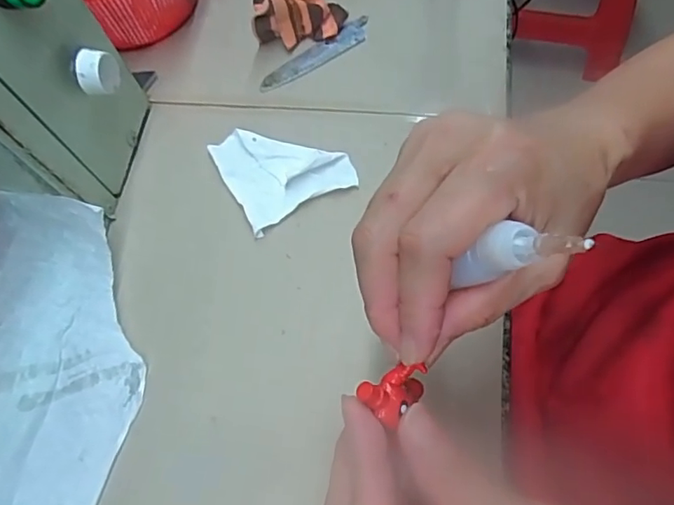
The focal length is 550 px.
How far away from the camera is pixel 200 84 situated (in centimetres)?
43.9

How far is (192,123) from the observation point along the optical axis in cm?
42.7

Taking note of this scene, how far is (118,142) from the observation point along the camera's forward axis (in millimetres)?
403

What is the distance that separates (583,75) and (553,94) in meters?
0.10

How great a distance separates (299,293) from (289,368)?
4.9cm

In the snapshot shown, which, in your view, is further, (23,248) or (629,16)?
(629,16)

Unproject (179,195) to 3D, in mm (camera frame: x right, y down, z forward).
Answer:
(-108, -38, 393)

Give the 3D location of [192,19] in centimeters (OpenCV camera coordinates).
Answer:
(-11.7, -19.0, 47.4)

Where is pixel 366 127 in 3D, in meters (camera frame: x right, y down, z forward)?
(0.022, -0.090, 0.405)

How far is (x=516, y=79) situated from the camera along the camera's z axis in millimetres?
1209

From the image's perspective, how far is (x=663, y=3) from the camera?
1.16 m

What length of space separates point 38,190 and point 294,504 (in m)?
0.24

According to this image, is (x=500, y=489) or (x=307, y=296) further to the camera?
(x=307, y=296)

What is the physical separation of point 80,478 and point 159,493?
0.148 feet

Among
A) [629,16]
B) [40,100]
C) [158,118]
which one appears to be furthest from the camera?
[629,16]

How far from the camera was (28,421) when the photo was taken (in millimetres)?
323

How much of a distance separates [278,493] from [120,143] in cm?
26.1

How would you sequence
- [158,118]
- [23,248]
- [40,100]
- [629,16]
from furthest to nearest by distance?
1. [629,16]
2. [158,118]
3. [23,248]
4. [40,100]

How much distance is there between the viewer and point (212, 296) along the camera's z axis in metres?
0.35

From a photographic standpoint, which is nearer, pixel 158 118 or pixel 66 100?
pixel 66 100

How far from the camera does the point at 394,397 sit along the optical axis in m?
0.20

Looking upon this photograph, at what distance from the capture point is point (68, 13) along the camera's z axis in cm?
34.1

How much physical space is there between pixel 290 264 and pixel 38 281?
154mm
